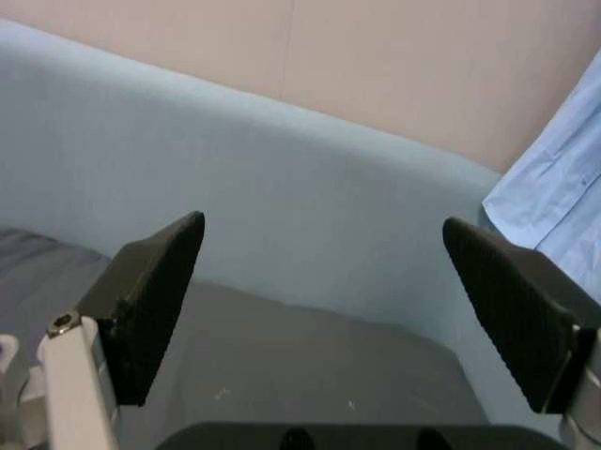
Operator: what depth is the spot at pixel (581, 32) at
Report lengths in meters. Use a full sentence.
Robot: The estimated depth of the spot at pixel (581, 32) from the camera is 0.711 m.
Operator: Q: distance between the spot at pixel (85, 37) and the spot at pixel (144, 99) in meters? Use a full sentence.
Robot: The spot at pixel (85, 37) and the spot at pixel (144, 99) sit about 0.216 m from each other.
Operator: How far off is the spot at pixel (431, 403) from whoever took this picture in meters? Use a full sentence.
Robot: In this image, the depth of the spot at pixel (431, 403) is roughly 0.686 m.
Operator: Estimate the camera's range to the spot at pixel (336, 207). Report lengths in meters. Use a full sentence.
Robot: In this image, the depth of the spot at pixel (336, 207) is roughly 0.767 m.
Operator: So how far away from us is the spot at pixel (85, 37) in this picture in meters? Use a full sentence.
Robot: The distance from the camera to the spot at pixel (85, 37) is 0.736 m.
